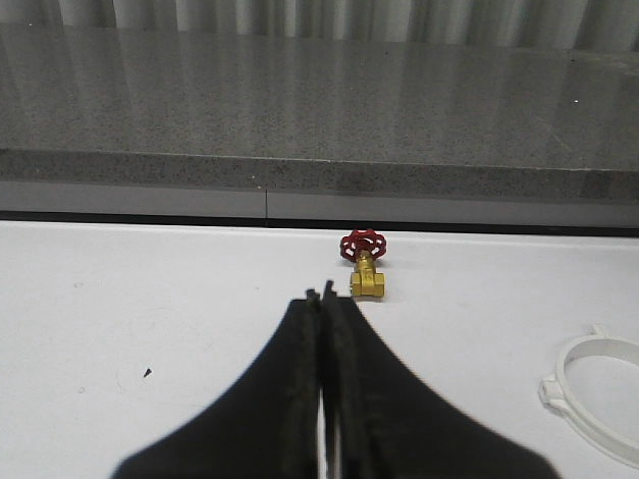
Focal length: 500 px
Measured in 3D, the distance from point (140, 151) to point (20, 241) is 6.9 in.
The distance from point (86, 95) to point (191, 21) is 18.0 in.
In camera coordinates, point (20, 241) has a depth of 23.1 in.
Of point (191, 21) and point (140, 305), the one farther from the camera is point (191, 21).
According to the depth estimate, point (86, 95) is 28.5 in from the camera.
